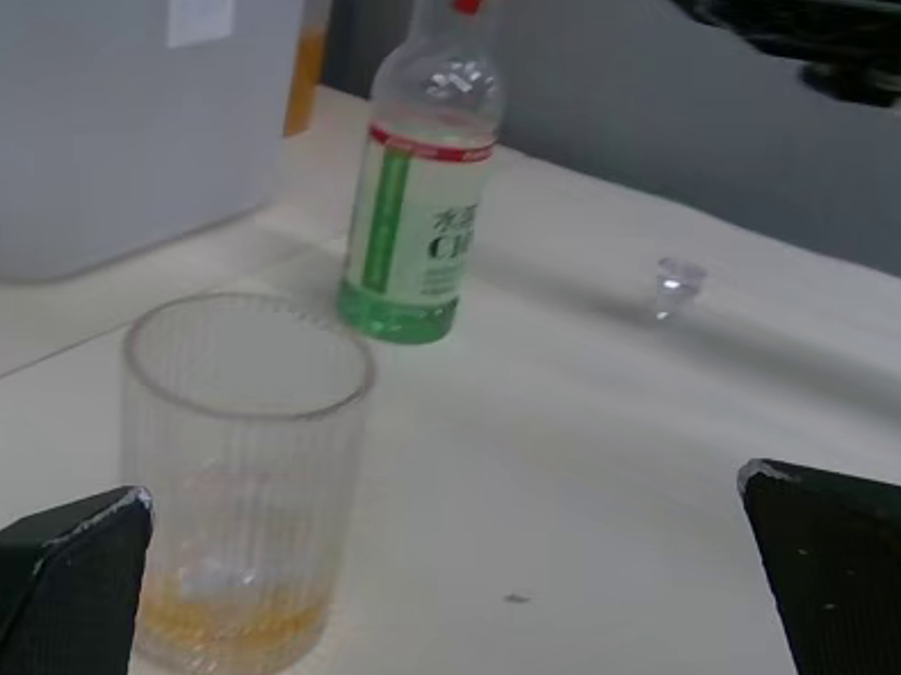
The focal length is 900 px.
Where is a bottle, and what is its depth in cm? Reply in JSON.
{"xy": [439, 96], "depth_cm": 40.3}
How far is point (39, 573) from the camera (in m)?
0.073
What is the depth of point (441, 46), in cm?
40.5
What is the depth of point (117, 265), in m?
0.491
